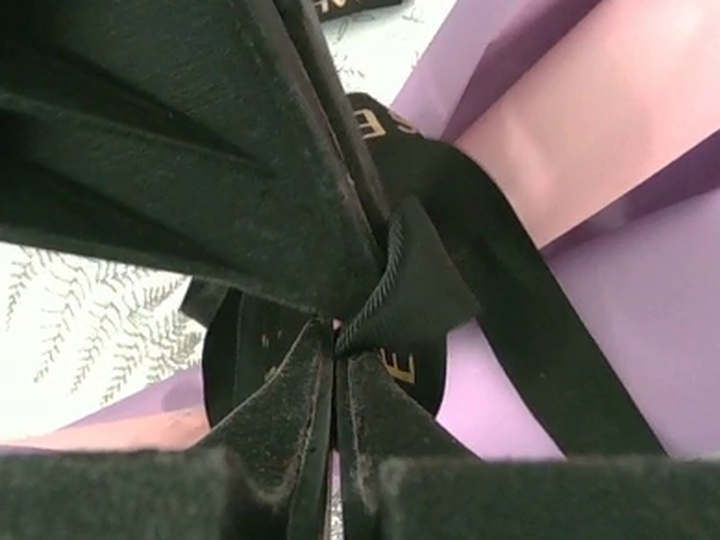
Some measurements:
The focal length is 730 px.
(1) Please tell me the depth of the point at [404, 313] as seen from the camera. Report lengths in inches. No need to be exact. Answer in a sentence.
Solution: Measured from the camera, the point at [404, 313] is 5 in away.
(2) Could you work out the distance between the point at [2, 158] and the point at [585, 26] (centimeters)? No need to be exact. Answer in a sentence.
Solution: Measured in 3D, the distance from the point at [2, 158] to the point at [585, 26] is 18 cm.
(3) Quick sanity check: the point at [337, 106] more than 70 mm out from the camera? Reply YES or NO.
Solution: YES
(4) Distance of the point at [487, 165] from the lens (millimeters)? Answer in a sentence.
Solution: The camera sees the point at [487, 165] at a depth of 227 mm.
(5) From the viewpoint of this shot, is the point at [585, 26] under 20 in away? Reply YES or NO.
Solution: YES
